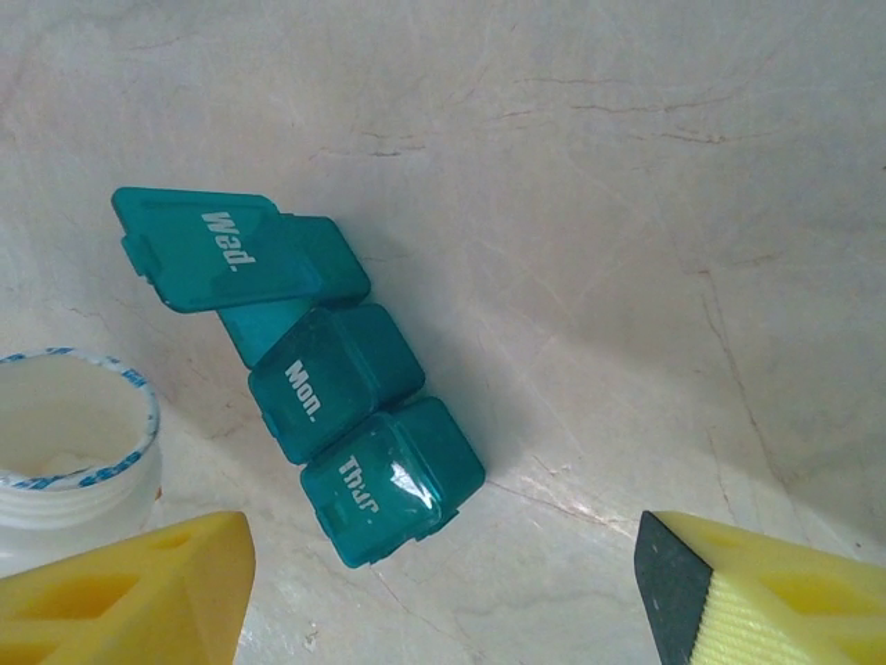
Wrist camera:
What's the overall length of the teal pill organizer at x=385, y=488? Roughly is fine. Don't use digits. Four centimetres
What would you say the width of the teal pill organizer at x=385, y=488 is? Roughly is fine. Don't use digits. Three centimetres
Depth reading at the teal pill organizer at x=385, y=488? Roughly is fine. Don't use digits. Thirteen centimetres
